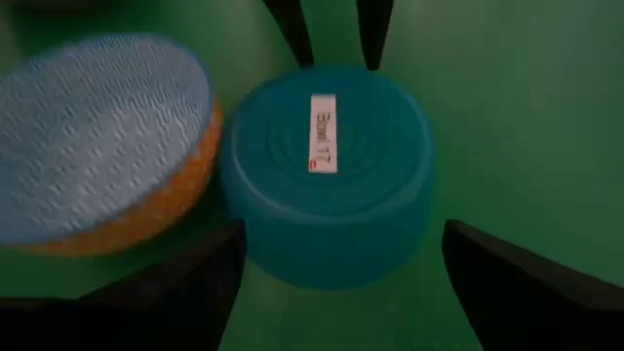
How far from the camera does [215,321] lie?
83 mm

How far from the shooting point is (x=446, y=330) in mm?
137

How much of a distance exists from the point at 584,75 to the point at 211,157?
0.25 metres

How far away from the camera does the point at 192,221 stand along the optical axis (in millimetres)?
172

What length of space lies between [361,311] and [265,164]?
3.09 inches

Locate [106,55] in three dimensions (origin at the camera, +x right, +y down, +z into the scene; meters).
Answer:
(-0.109, -0.064, 0.166)

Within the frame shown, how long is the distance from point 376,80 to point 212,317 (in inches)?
5.13

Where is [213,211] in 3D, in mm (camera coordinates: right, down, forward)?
(-55, 19, 175)

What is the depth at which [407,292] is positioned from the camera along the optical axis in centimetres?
14.6

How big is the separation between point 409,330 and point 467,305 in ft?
0.18

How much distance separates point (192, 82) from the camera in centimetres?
15.1

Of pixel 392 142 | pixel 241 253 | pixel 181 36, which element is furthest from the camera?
pixel 181 36

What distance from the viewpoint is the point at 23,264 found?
16.4cm

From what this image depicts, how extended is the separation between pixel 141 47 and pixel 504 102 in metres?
0.22

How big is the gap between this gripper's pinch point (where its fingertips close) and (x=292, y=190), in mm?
31

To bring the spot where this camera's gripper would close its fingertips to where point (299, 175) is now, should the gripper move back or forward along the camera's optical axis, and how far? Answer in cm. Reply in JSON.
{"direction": "forward", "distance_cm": 2.5}

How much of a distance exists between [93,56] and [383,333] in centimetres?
19.9

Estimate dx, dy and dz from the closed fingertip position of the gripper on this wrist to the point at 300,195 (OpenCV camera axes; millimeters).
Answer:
(-16, -11, 20)

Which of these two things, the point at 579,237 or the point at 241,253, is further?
the point at 579,237

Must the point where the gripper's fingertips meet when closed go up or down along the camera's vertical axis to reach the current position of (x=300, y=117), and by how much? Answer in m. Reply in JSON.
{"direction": "up", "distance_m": 0.047}

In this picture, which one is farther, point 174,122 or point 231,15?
point 231,15

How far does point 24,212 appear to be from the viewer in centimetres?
12.1

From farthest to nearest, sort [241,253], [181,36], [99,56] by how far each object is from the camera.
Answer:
[181,36]
[99,56]
[241,253]

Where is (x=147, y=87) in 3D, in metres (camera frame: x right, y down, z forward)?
(-0.082, -0.044, 0.156)

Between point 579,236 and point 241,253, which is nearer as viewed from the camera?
point 241,253

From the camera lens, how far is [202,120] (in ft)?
0.46

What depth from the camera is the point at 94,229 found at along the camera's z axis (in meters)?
0.12
